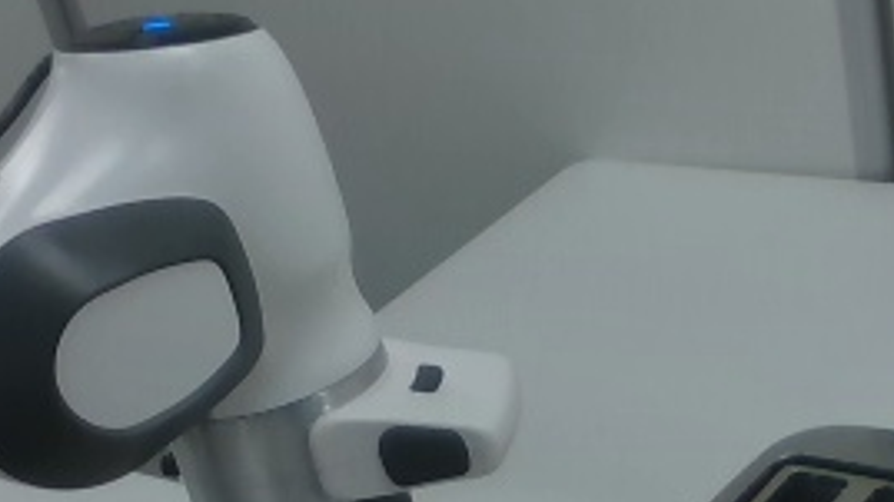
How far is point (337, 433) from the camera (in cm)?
72.0
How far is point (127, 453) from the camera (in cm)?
65.7
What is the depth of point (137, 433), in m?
0.65
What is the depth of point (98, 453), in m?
0.65
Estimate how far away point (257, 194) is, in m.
0.68
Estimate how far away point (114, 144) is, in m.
0.65
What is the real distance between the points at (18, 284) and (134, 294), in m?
0.04
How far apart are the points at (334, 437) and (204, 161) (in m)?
0.11
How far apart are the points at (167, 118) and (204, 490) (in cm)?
14.5
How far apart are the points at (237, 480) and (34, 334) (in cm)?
12.4
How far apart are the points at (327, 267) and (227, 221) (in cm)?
4.7
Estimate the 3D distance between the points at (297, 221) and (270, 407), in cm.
6.6
